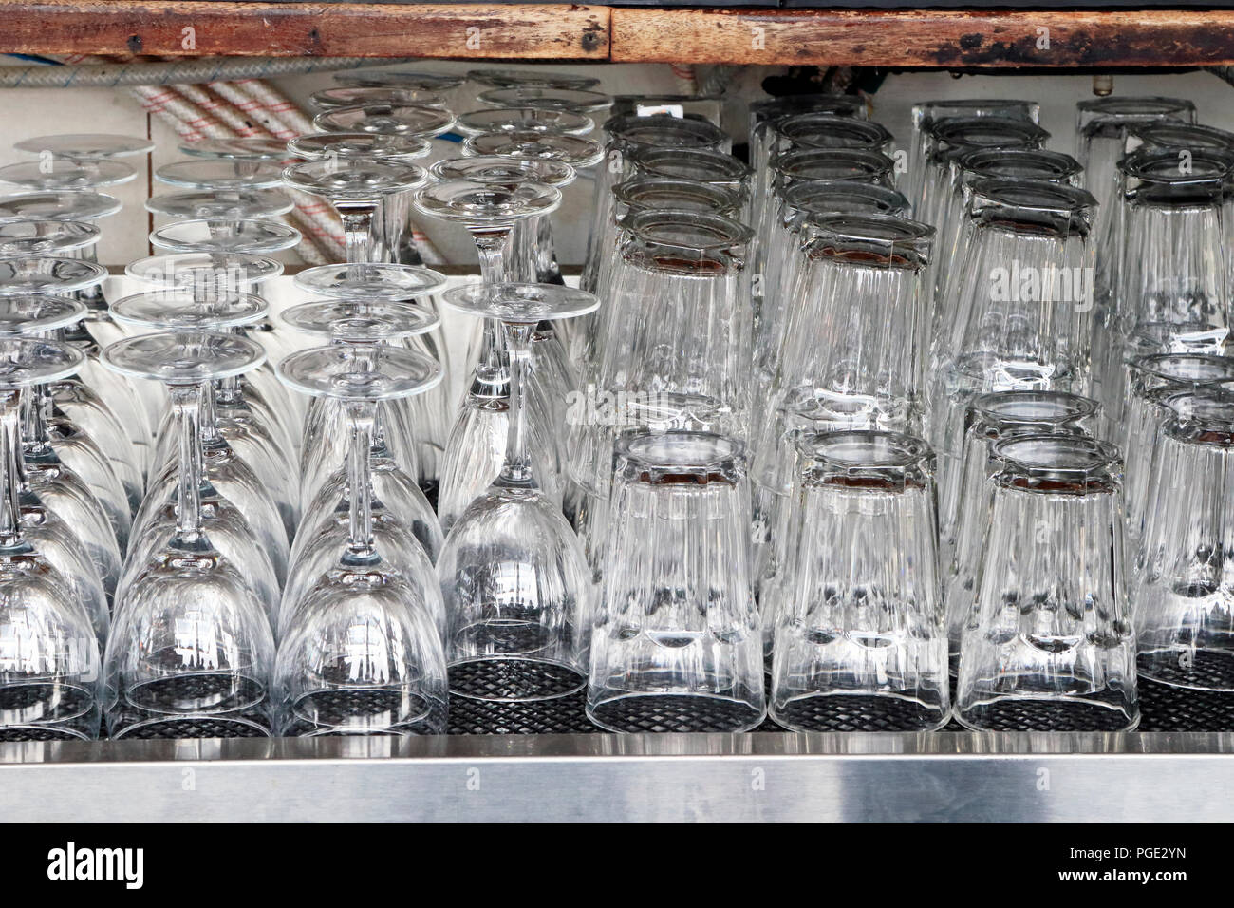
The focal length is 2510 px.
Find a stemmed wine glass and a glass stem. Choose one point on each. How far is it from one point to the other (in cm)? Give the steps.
Stemmed wine glass: at (514, 542), depth ≈ 104.4 cm
Glass stem: at (517, 409), depth ≈ 103.6 cm
Difference across the image ≈ 5.5 cm
Depth difference = 104.4 − 103.6 = 0.8 cm
Total distance = √(difference across the image² + depth difference²) = √(5.5² + 0.8²) = 5.6 cm
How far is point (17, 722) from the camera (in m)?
0.97
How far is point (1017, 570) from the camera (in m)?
0.98
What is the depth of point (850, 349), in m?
1.06
